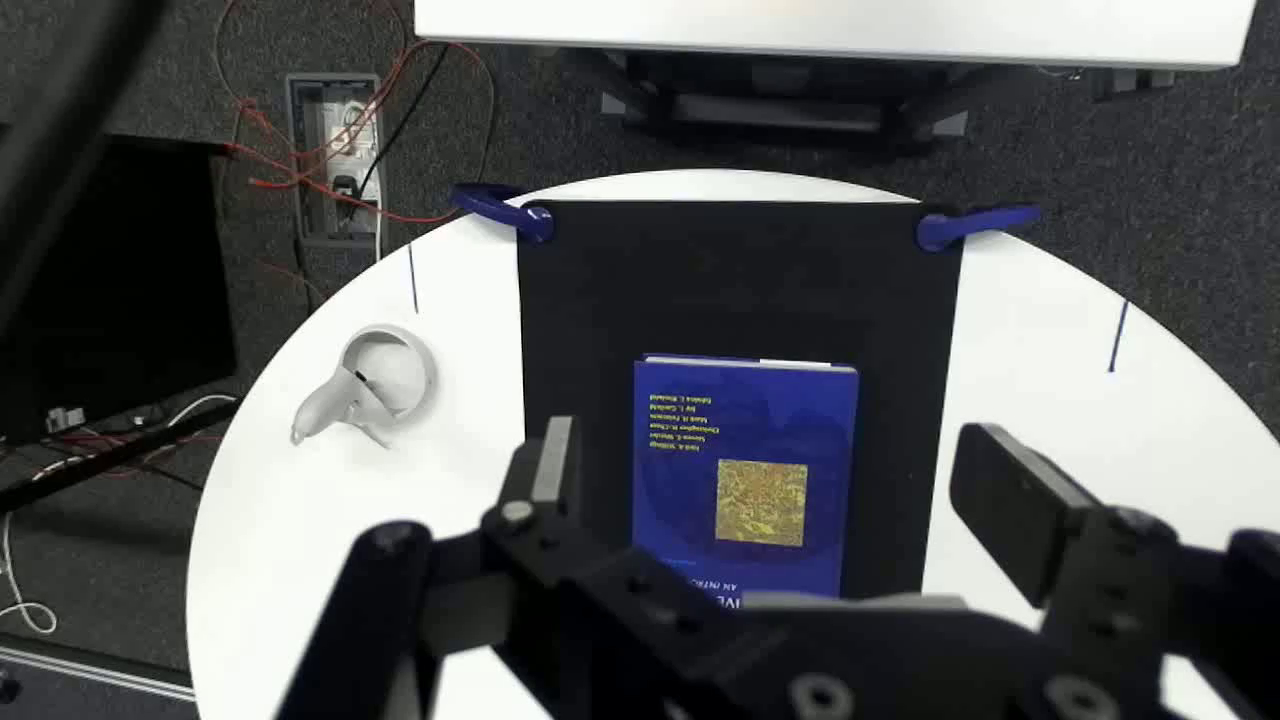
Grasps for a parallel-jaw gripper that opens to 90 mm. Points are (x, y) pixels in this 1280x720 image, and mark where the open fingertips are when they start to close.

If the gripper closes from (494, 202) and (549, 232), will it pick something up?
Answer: No

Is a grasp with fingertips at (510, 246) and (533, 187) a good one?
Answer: Yes

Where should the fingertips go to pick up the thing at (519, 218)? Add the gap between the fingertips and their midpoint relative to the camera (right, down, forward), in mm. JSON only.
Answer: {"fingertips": [[495, 229], [506, 188]], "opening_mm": 37, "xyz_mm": [-113, -132, 601]}

